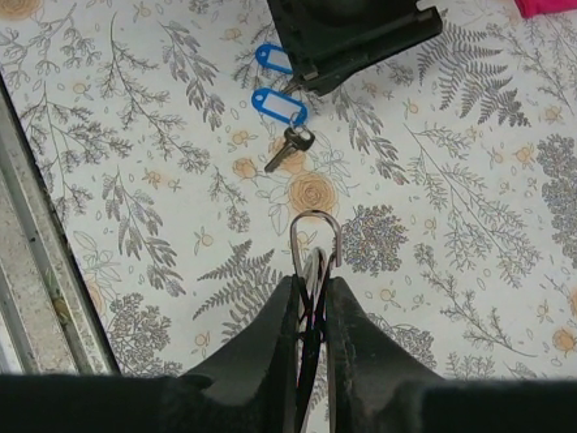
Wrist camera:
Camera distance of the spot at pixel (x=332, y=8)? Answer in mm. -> 293 millimetres
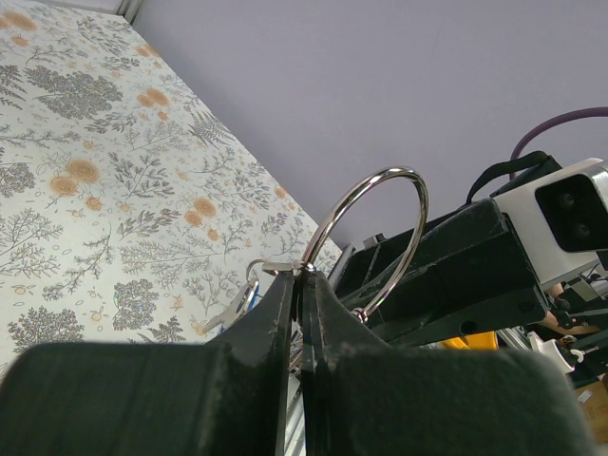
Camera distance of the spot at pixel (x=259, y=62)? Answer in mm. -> 781 millimetres
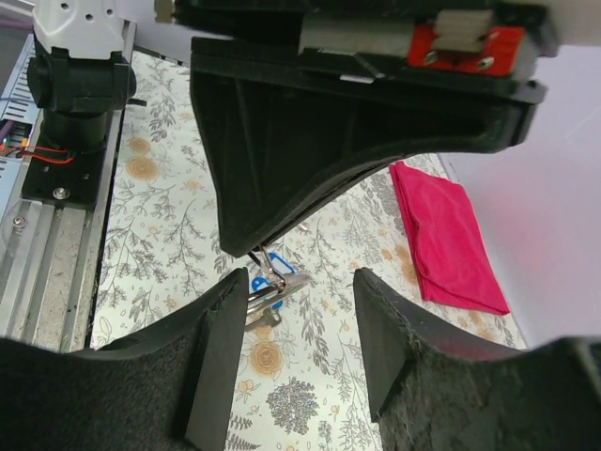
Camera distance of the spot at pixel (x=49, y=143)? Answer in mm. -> 424 millimetres
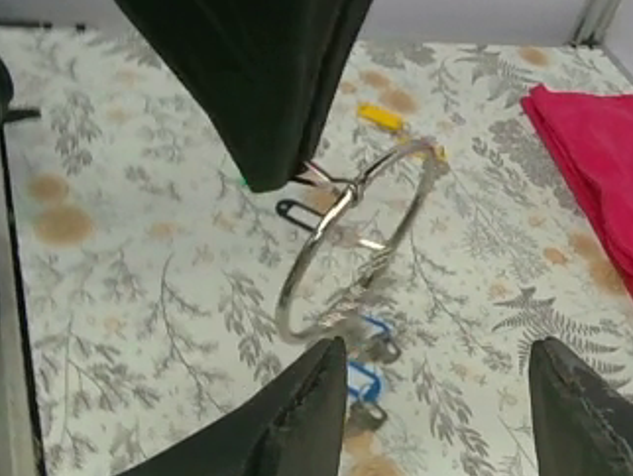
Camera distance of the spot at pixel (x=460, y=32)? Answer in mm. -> 975 millimetres
